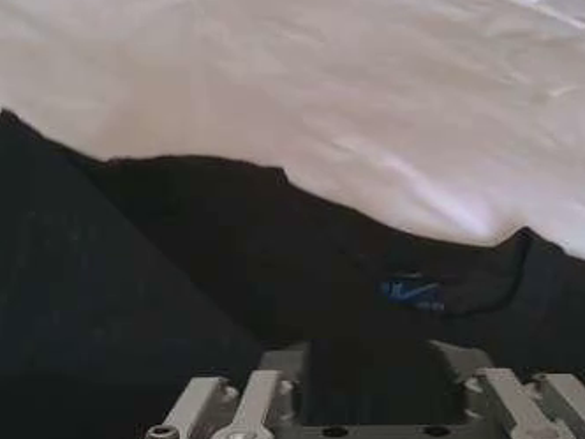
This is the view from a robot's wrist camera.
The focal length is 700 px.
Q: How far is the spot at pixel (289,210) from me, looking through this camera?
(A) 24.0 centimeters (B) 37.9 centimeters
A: B
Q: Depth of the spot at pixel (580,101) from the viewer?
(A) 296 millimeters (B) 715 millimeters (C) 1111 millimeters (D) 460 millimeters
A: B
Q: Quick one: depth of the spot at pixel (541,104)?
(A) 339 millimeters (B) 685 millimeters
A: B
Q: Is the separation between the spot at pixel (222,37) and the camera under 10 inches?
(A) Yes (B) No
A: B
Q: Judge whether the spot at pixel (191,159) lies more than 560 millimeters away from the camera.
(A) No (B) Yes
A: A
